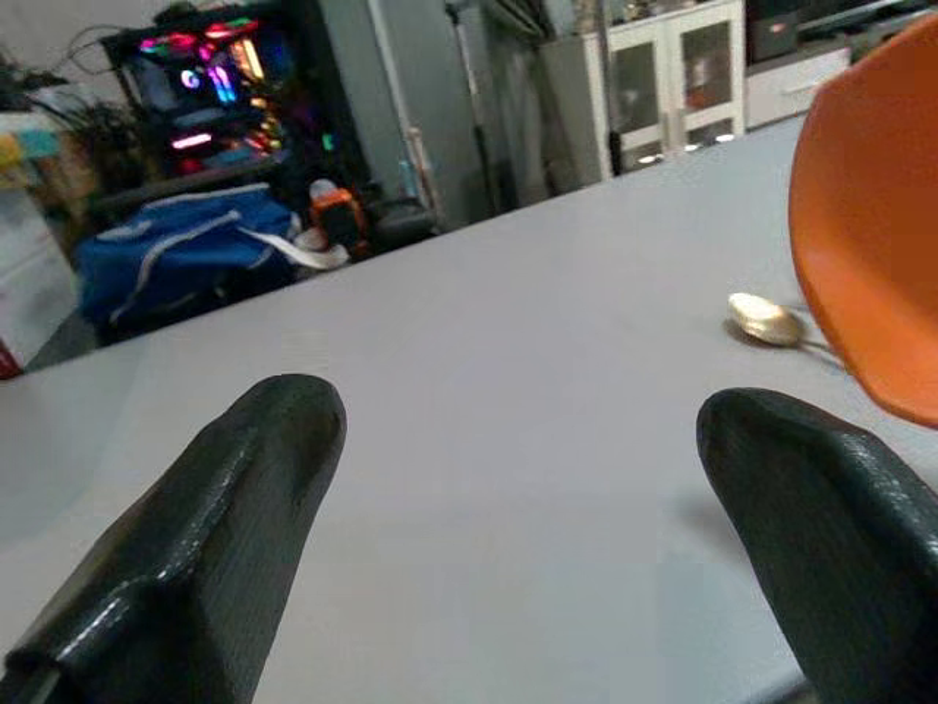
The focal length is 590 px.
Input: Looking at this picture, how long is the small gold spoon near (762, 317) (inches)?
Output: 2.2in
Input: Out of the small gold spoon near (762, 317) and the blue bag near (192, 257), which is closer in?
Output: the small gold spoon
